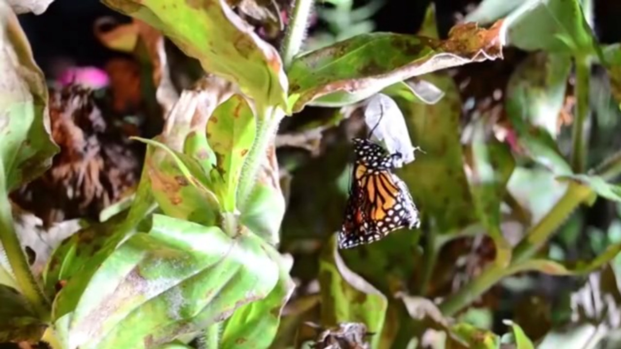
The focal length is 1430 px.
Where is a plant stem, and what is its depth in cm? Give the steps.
Location: (519, 250)
Endpoints: (446, 315), (587, 187)
Size in pixels = sqrt((587 - 446)^2 + (315 - 187)^2) = 190 px
Real size: about 7.6 cm
Distance = focal length * real size / size in pixels = 1430 * 7.6 / 190 = 57.2 cm
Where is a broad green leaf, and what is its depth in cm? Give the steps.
Location: (382, 63)
Endpoints: (291, 83), (498, 37)
Size in pixels = sqrt((498 - 291)^2 + (83 - 37)^2) = 212 px
Real size: about 6.5 cm
Distance = focal length * real size / size in pixels = 1430 * 6.5 / 212 = 43.8 cm
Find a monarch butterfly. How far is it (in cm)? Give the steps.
Location: (375, 197)
Endpoints: (372, 241), (379, 145)
Size in pixels = sqrt((379 - 372)^2 + (241 - 145)^2) = 96 px
Real size: about 3.2 cm
Distance = focal length * real size / size in pixels = 1430 * 3.2 / 96 = 47.7 cm
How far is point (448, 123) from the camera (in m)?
0.571
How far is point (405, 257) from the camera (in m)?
0.582
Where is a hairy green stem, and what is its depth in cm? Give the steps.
Location: (581, 115)
Endpoints: (577, 172), (583, 57)
Size in pixels = sqrt((583 - 577)^2 + (172 - 57)^2) = 115 px
Real size: about 4.6 cm
Distance = focal length * real size / size in pixels = 1430 * 4.6 / 115 = 57.2 cm
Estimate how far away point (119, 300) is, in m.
0.432
